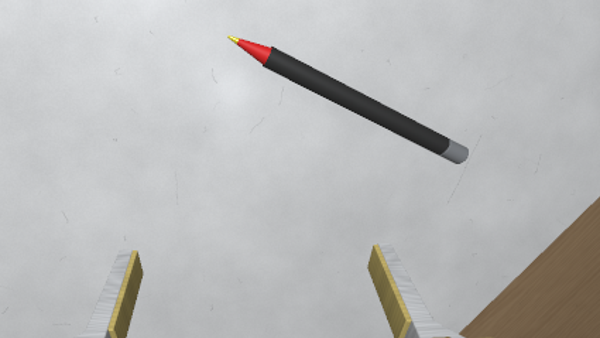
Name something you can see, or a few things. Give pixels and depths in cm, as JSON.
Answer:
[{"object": "pen", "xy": [353, 101], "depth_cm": 18.0}]

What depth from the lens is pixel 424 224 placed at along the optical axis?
0.712 feet

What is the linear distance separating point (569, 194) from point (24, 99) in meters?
0.298

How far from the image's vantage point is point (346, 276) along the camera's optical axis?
21.1cm

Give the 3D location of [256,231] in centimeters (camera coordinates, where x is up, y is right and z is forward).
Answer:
(-3.3, -2.4, 19.1)

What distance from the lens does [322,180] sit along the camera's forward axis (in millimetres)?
195

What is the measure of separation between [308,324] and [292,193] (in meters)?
0.081

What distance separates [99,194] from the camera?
165mm

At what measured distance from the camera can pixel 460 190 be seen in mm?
218

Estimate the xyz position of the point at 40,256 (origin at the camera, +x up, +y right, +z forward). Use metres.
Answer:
(-0.044, -0.130, 0.163)

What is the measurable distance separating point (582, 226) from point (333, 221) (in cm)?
115.0

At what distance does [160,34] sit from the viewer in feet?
0.522

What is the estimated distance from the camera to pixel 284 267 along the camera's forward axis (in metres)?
0.200

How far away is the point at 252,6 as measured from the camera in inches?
6.60
